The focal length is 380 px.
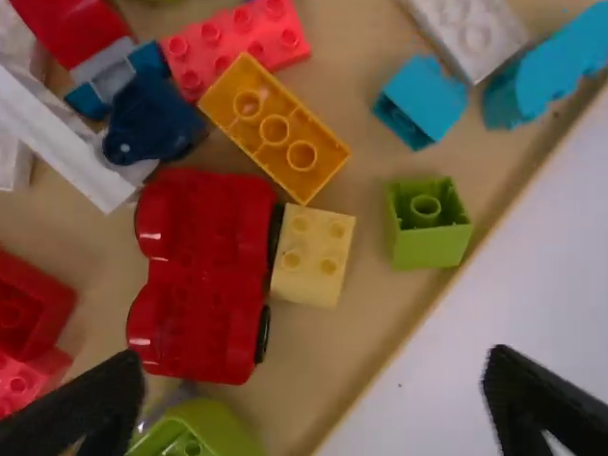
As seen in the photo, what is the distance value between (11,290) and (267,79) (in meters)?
0.153

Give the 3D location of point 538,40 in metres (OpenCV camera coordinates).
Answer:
(0.115, -0.093, 0.182)

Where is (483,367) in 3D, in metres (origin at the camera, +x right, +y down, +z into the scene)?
(0.094, 0.073, 0.193)

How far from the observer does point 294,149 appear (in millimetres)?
168

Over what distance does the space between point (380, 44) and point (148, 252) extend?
14.7 centimetres

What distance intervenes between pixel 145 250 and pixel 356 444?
0.148 m

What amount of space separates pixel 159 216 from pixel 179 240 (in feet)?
0.049

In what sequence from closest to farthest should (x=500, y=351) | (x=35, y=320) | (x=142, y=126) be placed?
(x=500, y=351) < (x=142, y=126) < (x=35, y=320)

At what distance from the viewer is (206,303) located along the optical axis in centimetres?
16.9

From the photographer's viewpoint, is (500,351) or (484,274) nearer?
(500,351)

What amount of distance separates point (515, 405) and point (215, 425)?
13.4cm

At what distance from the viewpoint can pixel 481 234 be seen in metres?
0.187

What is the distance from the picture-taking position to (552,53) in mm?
152

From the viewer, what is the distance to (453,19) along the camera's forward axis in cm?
16.9

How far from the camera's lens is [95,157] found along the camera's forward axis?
0.505ft

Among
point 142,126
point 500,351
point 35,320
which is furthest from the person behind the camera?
point 35,320

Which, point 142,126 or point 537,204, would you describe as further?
point 537,204

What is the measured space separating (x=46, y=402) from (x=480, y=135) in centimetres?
19.5

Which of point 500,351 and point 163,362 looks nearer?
point 500,351

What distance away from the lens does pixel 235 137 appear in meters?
0.166

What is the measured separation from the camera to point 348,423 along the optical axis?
198 mm

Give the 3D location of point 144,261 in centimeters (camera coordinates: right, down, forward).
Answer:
(-8.2, 1.7, 19.4)

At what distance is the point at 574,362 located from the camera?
0.628 ft
